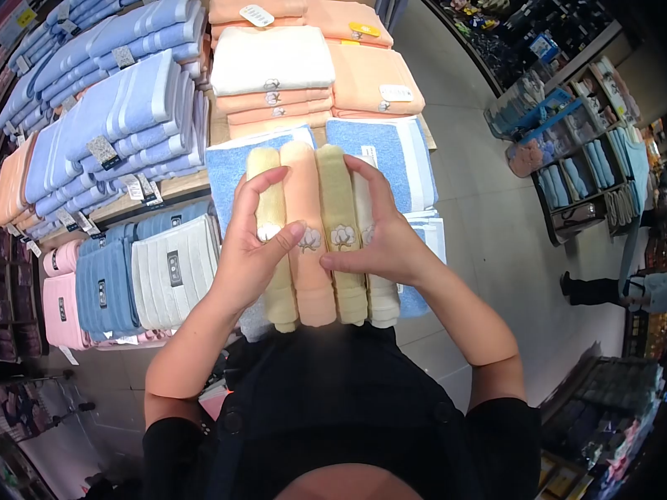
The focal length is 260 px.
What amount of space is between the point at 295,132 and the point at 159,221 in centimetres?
32.0

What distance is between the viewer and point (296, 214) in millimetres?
240

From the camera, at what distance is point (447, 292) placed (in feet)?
0.76

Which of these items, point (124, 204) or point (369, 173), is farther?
point (124, 204)

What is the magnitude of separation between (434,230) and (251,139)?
35.1 centimetres

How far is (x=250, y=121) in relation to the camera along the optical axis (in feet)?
1.24

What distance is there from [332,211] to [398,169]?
0.749 ft

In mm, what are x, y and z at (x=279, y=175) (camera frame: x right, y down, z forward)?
(-49, -68, 227)

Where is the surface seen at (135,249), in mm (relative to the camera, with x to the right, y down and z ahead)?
(-368, 0, 375)

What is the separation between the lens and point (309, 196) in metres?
0.23

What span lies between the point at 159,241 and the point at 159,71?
295 mm

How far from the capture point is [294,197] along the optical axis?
235mm

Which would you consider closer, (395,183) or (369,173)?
(369,173)

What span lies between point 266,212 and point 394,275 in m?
0.13

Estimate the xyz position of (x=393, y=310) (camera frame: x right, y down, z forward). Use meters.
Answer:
(0.064, 0.063, 0.260)

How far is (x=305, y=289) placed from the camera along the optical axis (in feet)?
0.79

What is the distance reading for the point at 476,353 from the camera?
267mm

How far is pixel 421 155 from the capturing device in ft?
1.42

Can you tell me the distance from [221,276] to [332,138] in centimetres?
30.1

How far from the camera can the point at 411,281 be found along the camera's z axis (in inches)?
8.95

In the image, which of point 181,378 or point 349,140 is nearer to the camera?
point 181,378
